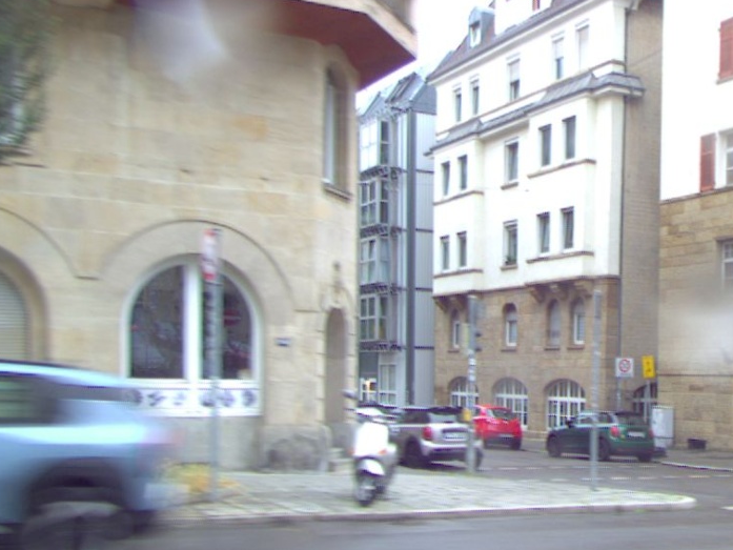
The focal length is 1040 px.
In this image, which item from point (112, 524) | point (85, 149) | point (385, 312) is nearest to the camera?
point (112, 524)

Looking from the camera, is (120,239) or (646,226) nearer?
(120,239)

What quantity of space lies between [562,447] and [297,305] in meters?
16.5

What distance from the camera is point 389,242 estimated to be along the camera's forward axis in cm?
5339

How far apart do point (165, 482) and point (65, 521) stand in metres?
0.74

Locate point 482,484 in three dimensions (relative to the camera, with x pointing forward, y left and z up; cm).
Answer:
(1438, -164, -282)

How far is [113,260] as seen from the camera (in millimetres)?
15623

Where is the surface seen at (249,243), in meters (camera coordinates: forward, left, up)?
(16.43, 1.72, 0.43)

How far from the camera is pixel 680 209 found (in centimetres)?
3271

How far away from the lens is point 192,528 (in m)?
8.08

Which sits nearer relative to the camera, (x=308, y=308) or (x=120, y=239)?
(x=120, y=239)

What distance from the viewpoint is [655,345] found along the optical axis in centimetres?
3346

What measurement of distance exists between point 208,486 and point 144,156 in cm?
847

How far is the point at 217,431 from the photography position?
8319mm

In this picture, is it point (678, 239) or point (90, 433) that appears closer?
point (90, 433)

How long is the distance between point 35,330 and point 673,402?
22.6 meters

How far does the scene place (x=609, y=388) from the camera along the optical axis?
3634 cm

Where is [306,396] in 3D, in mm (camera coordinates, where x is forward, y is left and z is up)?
(16616, 913, -1864)

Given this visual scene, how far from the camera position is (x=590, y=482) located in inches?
592

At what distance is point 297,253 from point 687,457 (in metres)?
12.9

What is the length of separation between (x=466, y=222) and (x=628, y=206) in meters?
9.34

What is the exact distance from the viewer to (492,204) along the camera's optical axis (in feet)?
144

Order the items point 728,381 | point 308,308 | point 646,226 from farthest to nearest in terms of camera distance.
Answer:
1. point 646,226
2. point 728,381
3. point 308,308
